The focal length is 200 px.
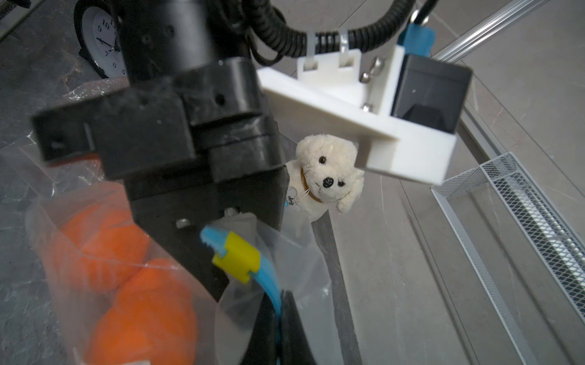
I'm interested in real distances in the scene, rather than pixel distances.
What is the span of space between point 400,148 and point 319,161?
0.289 meters

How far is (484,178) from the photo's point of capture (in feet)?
1.385

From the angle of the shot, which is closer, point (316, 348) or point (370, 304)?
point (316, 348)

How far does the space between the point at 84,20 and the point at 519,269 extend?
82.0 centimetres

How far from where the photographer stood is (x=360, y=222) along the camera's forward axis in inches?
24.12

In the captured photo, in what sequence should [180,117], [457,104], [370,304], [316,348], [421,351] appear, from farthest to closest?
[370,304] > [421,351] > [316,348] > [457,104] > [180,117]

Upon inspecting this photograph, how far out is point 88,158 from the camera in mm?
64

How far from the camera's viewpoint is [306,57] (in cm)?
9.1

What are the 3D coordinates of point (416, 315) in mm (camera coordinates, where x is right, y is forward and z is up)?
(303, 466, -282)

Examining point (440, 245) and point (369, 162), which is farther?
point (440, 245)

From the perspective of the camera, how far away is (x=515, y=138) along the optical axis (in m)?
0.447

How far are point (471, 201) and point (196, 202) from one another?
60.4 cm

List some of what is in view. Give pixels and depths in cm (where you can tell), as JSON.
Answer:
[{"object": "clock", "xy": [101, 41], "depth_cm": 29.1}, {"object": "yellow slider", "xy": [236, 261]}, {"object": "blue zip strip", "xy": [268, 284], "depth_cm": 8.2}]

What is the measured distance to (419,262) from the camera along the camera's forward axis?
0.491 meters

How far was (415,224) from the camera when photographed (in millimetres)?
519

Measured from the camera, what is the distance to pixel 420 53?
87mm

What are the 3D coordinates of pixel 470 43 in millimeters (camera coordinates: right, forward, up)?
(496, 541, 343)

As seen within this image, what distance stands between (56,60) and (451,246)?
2.519 feet
